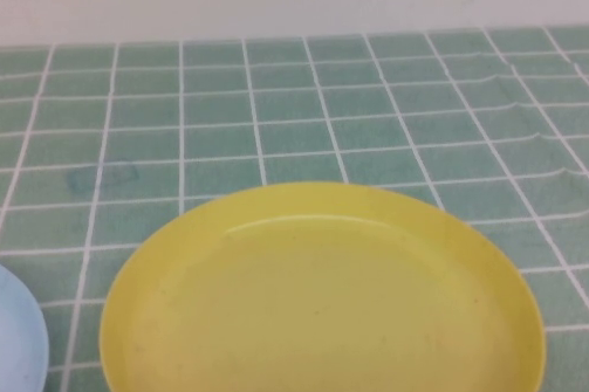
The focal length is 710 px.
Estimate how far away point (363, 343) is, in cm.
31.8
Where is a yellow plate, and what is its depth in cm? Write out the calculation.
Location: (317, 334)
Endpoints: (100, 345), (545, 345)
Size in pixels = 545 - 100 = 445 px
Actual size: about 18.6 cm
Depth = focal length * actual size / size in pixels = 710 * 18.6 / 445 = 29.7 cm
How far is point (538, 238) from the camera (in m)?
0.376
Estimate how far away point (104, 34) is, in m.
0.515
